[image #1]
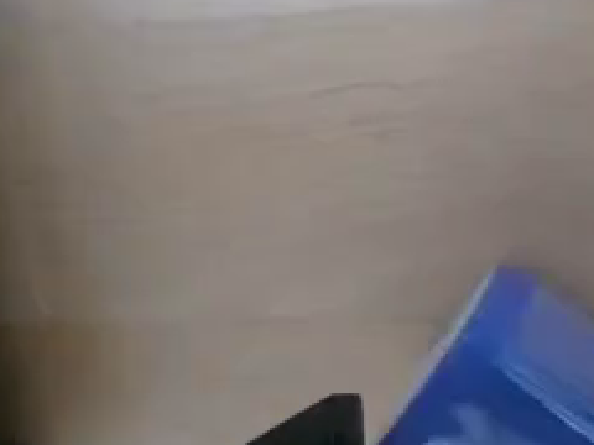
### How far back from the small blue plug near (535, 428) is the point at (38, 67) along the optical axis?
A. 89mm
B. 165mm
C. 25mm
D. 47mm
D. 47mm

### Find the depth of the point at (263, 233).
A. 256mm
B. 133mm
B. 133mm

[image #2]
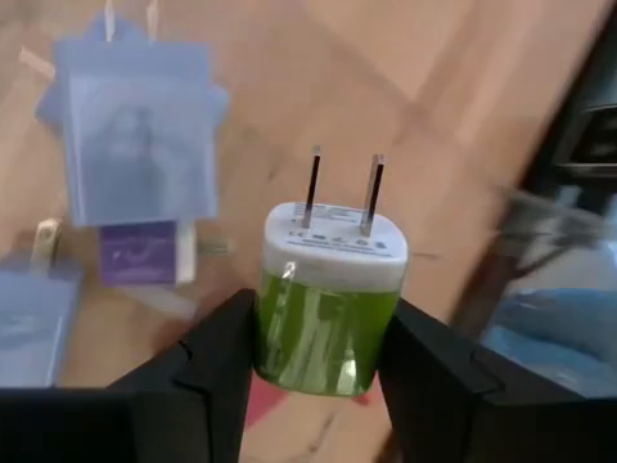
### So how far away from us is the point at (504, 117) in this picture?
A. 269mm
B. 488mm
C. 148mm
A. 269mm

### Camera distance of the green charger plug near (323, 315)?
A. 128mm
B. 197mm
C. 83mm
C. 83mm

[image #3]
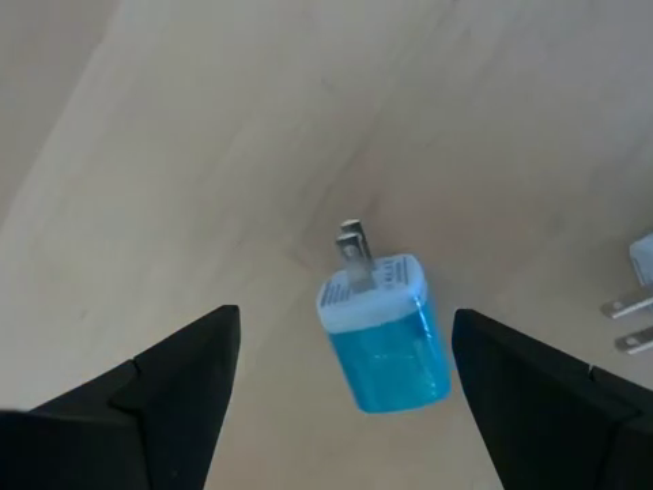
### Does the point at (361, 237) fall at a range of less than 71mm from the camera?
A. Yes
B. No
B. No

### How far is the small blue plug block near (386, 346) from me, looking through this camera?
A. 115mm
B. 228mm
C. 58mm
A. 115mm

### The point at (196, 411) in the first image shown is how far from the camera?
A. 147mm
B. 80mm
A. 147mm

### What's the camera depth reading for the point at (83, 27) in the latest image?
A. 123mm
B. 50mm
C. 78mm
A. 123mm

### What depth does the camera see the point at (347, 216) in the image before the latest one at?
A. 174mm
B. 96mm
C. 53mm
B. 96mm

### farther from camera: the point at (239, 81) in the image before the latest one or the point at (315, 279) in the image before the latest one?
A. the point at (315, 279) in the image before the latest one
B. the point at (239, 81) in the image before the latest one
B. the point at (239, 81) in the image before the latest one

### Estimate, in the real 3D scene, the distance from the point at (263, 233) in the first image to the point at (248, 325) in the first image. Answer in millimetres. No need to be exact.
17mm

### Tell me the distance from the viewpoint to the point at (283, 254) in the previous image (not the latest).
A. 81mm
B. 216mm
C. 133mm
A. 81mm

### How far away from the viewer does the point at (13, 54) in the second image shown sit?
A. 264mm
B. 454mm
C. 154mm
C. 154mm

